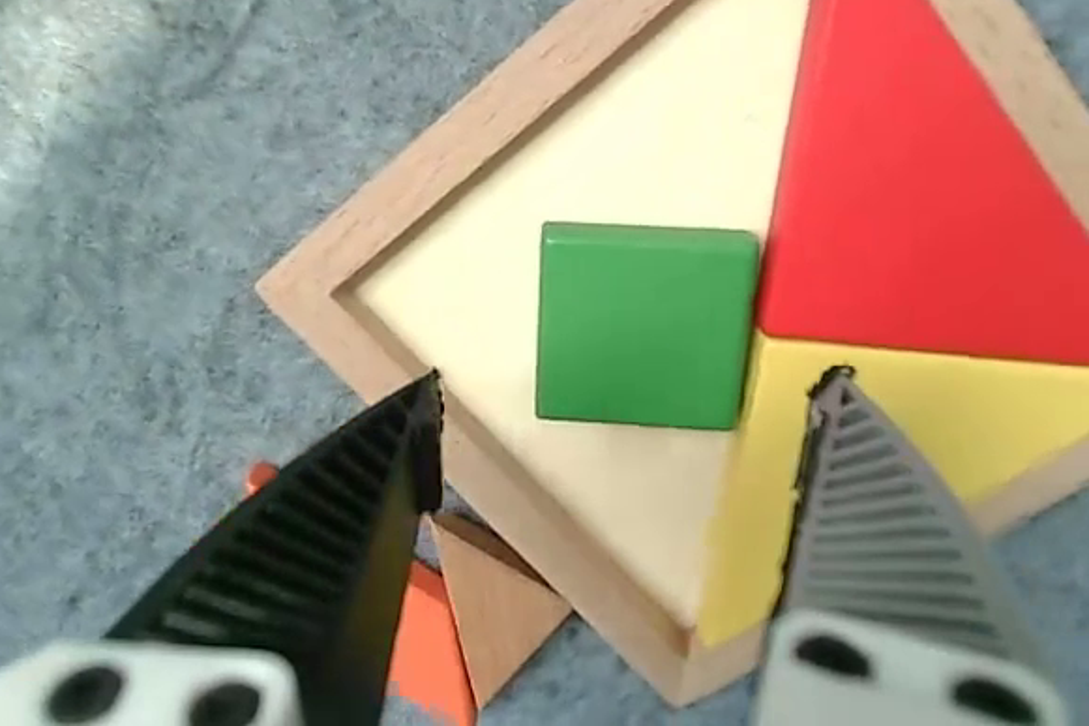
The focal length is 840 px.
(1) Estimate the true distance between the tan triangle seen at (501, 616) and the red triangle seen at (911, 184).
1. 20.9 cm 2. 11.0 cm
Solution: 2.
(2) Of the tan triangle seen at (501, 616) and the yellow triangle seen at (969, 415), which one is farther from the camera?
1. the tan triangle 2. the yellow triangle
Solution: 1.
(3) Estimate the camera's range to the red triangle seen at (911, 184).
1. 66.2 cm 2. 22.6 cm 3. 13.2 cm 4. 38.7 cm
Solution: 3.
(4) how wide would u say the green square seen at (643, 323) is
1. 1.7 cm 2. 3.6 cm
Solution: 2.
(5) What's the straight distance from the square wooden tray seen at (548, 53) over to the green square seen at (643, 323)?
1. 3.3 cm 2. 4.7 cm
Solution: 2.
